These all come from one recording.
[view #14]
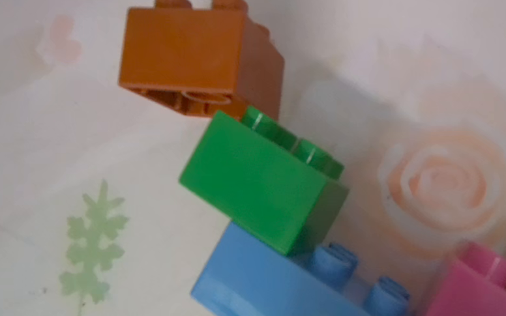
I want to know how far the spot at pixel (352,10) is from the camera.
13.6 cm
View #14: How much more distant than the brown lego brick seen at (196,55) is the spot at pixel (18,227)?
5.2 cm
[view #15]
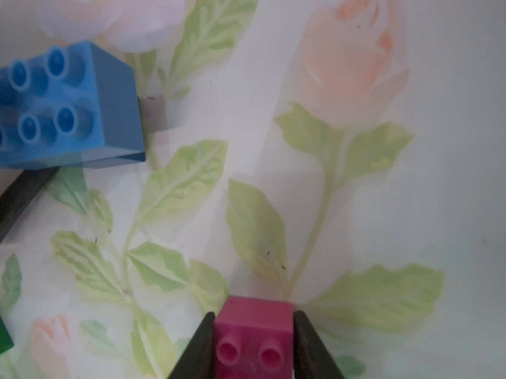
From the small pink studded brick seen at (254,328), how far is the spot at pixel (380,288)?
5.7 cm
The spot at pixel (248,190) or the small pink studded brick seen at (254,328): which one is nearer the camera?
the small pink studded brick seen at (254,328)
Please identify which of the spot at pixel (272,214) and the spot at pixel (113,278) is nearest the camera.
the spot at pixel (272,214)
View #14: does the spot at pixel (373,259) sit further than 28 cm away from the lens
no
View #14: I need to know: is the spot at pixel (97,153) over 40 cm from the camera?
no
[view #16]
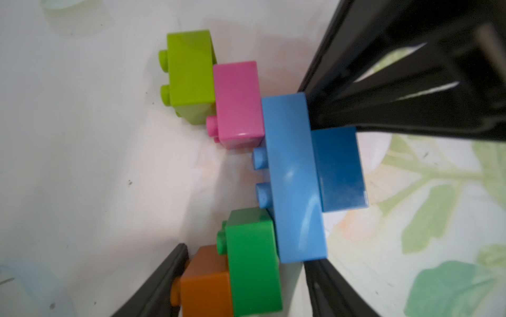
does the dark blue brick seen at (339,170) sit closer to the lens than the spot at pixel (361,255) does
yes
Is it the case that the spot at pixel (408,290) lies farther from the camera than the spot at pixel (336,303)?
yes
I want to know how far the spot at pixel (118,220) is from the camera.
10.5 cm
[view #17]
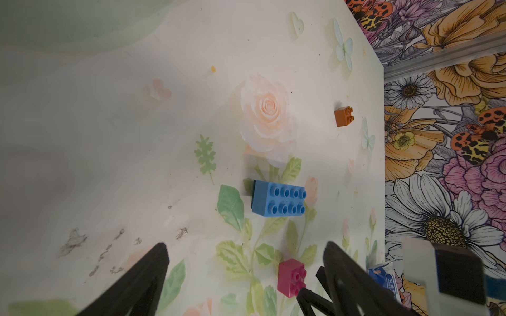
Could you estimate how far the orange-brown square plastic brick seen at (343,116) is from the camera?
36.0 cm
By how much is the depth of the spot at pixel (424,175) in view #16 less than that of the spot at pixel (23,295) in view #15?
3.0 cm
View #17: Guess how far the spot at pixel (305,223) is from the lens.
28.5 cm
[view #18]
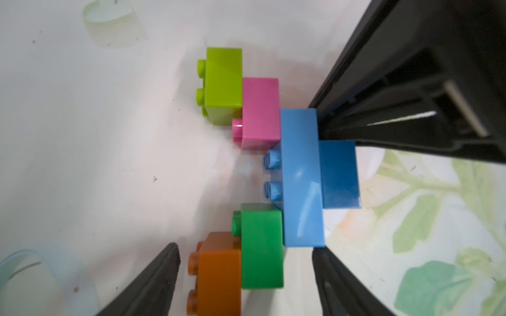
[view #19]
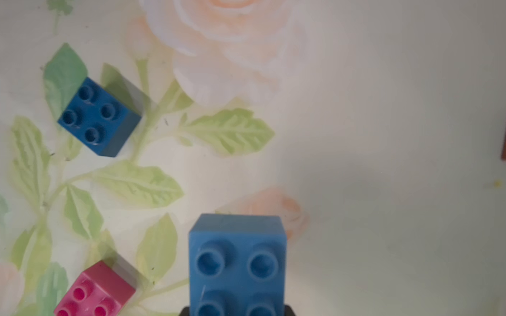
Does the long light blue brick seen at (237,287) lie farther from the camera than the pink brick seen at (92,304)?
no
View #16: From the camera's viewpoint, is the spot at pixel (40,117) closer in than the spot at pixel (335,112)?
no
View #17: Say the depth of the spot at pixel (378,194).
53.5 cm
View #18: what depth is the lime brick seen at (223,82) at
10.1 cm
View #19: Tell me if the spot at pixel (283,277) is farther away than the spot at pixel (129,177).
no
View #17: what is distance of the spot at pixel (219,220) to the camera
18.4 cm
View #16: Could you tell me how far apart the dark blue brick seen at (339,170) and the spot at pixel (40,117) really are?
17.3 cm
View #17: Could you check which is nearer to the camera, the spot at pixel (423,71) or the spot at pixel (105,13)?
the spot at pixel (105,13)
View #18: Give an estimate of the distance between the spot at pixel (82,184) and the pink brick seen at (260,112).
12.4 cm
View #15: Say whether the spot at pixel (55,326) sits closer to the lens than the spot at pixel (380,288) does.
no
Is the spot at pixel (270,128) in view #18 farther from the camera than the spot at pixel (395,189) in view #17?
no
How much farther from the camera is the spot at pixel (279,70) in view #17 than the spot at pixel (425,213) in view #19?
8.8 cm
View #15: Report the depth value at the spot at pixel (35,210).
13.3 cm
